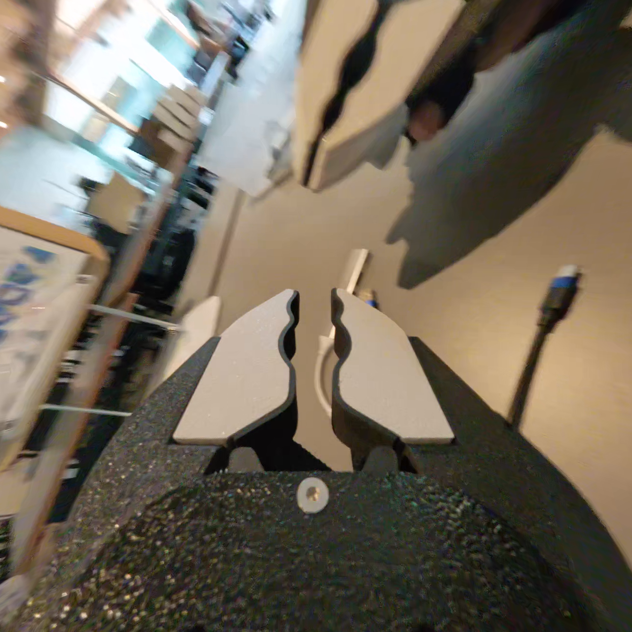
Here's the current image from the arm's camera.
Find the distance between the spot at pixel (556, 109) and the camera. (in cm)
Estimated at 16.7 cm.
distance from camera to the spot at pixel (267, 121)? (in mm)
Estimated at 348 mm.
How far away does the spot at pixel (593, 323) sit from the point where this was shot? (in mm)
Roughly 121 mm.
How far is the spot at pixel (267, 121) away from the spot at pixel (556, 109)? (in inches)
Roughly 12.1 in in a straight line.
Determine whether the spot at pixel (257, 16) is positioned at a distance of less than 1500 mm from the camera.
nope
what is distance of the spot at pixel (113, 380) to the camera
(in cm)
It's roughly 139.8 cm from the lens.
